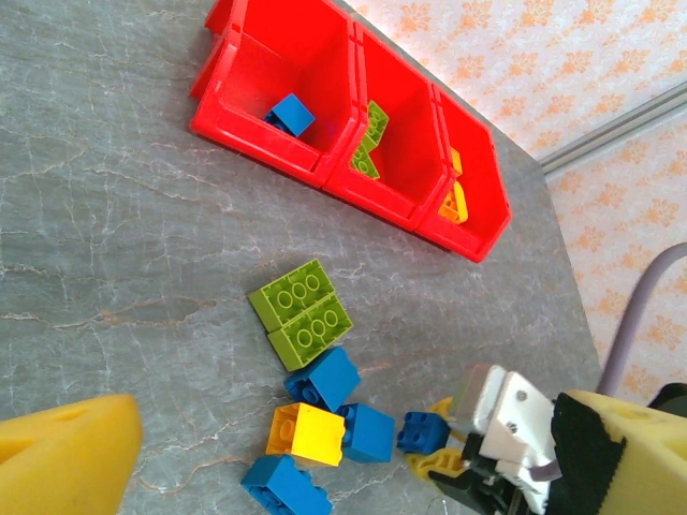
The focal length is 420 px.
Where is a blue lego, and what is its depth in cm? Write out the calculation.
Location: (323, 385)
Edge pixels: (311, 363), (340, 404)
Apparent size = sqrt((340 - 311)^2 + (404 - 363)^2) = 50 px
Real size ≈ 3.5 cm
Distance = focal length * real size / apparent size = 420 * 3.5 / 50 = 29.4 cm
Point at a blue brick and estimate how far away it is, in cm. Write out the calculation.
Location: (368, 439)
Edge pixels: (366, 406), (366, 462)
Apparent size = 462 - 406 = 56 px
Real size ≈ 4.1 cm
Distance = focal length * real size / apparent size = 420 * 4.1 / 56 = 30.7 cm
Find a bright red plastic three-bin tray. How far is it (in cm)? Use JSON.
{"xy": [277, 48], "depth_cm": 43.6}
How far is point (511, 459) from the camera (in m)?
0.23
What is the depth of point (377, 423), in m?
0.31
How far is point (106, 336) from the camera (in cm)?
24.4
